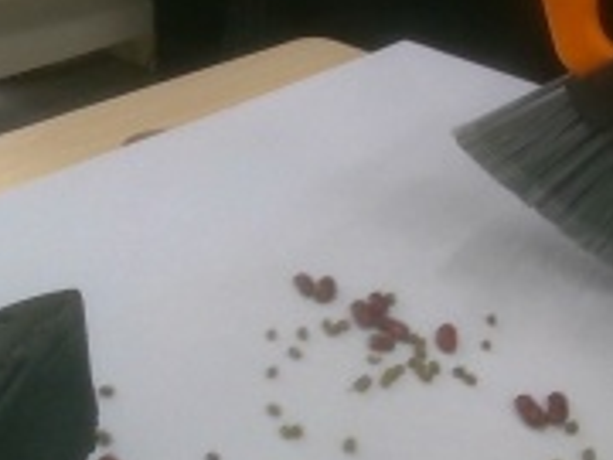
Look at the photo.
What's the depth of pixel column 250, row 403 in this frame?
roughly 277 millimeters
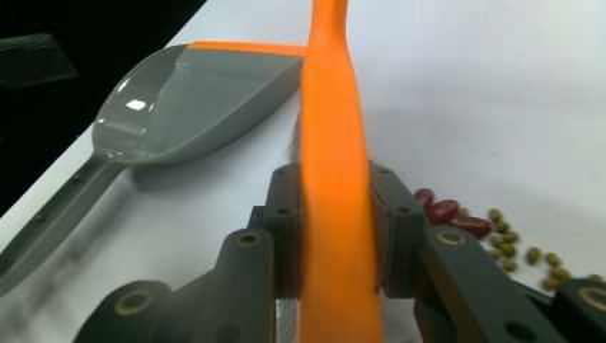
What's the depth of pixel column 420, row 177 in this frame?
roughly 144 millimeters
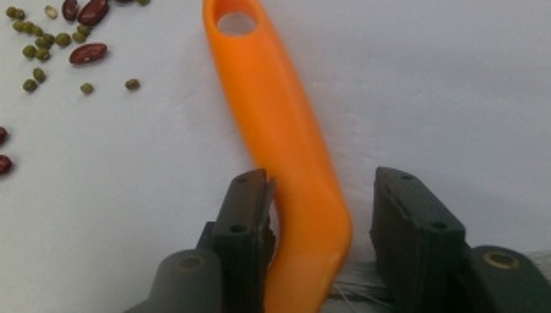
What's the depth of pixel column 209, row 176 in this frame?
roughly 126 millimeters
